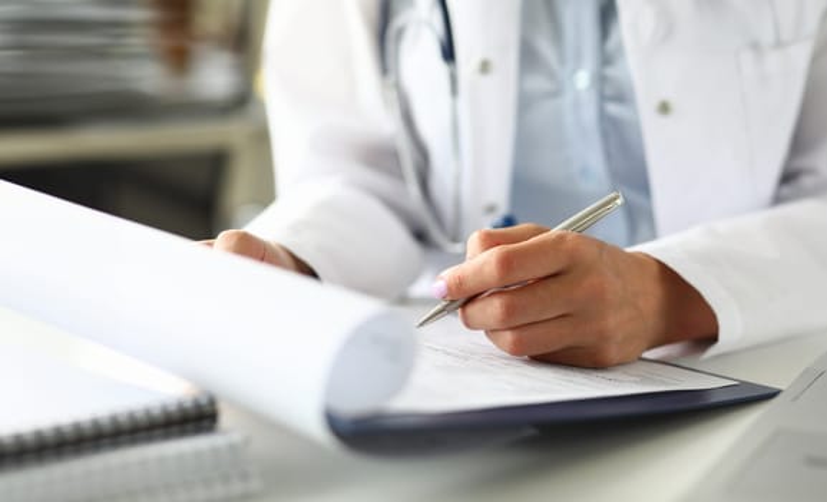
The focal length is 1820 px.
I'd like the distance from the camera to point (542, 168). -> Maybe 136 centimetres.
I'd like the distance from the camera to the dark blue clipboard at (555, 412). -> Maybe 89 centimetres.
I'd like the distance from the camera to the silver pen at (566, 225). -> Maybe 109 centimetres.
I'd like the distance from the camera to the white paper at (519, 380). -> Maybe 96 centimetres.
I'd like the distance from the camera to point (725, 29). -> Maybe 126 centimetres.
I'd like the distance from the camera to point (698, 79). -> Maybe 126 centimetres.
